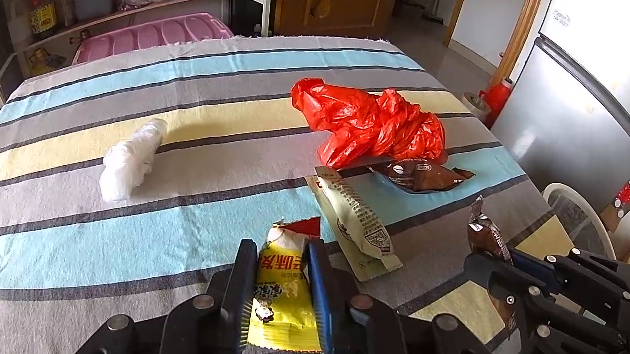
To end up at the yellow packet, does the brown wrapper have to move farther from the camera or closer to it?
Closer.
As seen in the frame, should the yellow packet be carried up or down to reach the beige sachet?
Up.
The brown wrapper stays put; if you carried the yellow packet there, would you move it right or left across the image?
Right.
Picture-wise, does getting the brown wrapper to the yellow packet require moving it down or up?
Down.
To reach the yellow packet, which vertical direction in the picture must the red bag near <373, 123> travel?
Down.
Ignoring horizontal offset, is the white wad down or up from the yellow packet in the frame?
Up.
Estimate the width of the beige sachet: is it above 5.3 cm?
No.
